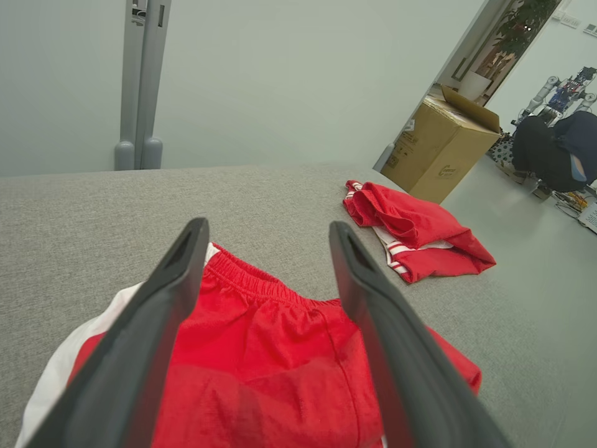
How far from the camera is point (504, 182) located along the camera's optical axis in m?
2.168

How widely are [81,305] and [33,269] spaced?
45mm

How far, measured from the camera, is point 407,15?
2.370ft

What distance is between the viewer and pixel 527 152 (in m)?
2.088

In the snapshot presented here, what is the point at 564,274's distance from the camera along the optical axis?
1.455 metres

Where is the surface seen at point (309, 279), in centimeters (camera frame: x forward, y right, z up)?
(29.0, 1.0, -5.2)

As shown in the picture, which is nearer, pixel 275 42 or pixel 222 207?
pixel 222 207

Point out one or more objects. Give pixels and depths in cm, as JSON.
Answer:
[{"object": "person", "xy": [561, 153], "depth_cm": 194.3}, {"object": "cardboard box", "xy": [439, 153], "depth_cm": 104.1}]

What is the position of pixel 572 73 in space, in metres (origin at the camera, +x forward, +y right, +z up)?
(2.385, 2.044, 1.123)

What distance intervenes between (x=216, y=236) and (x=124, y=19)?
1.283ft

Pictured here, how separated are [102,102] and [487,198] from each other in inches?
75.67

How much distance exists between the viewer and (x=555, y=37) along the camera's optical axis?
2.520m

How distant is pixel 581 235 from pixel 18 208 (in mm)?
2602

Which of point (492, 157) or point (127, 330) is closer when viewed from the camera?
point (127, 330)

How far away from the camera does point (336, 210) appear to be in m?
0.401

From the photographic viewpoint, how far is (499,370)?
1.071 feet

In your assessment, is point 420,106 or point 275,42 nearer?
point 275,42

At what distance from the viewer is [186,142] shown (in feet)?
2.088
